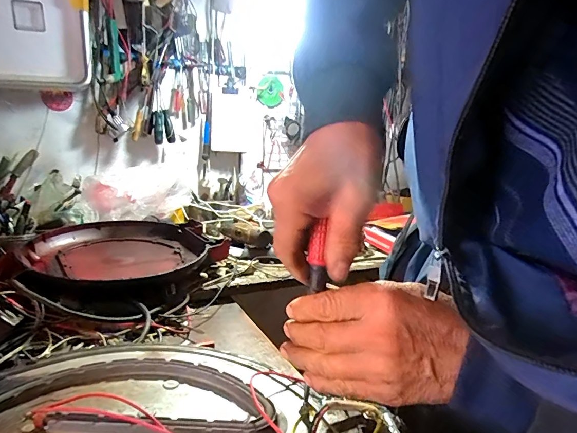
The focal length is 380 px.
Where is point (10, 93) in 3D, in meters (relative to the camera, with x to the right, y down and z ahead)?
(-0.786, -0.349, 1.008)

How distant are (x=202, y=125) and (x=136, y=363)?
97.8cm

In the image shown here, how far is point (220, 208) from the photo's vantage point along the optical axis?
1.223m

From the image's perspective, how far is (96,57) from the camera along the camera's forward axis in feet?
3.149

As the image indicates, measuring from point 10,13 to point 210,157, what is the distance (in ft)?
2.040

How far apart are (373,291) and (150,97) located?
3.344 feet

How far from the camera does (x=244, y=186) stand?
127.0cm

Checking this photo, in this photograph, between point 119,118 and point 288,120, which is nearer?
point 119,118

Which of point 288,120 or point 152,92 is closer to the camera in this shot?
point 152,92

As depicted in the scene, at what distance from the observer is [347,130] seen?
28.3 cm

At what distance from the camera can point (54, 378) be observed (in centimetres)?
31.3

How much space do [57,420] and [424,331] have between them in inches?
10.46

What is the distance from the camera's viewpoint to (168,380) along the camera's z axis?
33.8 centimetres

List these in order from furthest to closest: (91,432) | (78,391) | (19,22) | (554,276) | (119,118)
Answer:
1. (119,118)
2. (19,22)
3. (78,391)
4. (91,432)
5. (554,276)

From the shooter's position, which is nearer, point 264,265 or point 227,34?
point 264,265

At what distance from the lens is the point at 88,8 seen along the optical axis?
0.908 metres

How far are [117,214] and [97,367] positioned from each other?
630 millimetres

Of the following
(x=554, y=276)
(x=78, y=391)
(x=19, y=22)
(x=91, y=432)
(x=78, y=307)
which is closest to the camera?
(x=554, y=276)

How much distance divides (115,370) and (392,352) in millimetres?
247

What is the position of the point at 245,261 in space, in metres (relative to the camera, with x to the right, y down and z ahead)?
(-0.101, 0.104, 0.880)

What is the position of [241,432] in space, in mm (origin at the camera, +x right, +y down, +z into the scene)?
(-34, 156, 273)

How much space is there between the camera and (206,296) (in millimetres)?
722

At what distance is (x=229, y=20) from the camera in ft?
3.962
